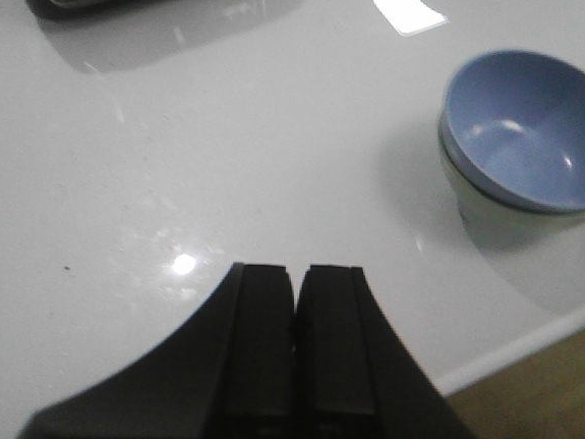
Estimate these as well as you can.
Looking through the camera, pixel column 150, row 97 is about 48.8 centimeters away.
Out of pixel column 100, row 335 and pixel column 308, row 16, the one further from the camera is pixel column 308, row 16.
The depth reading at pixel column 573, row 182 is 37.3 centimeters.
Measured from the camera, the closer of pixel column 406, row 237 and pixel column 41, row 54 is pixel column 406, row 237.
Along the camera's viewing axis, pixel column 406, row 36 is 50.9 centimeters out.
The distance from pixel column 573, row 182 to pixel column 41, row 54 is 53.1 centimeters.
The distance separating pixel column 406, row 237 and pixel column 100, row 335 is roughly 23.4 centimeters.
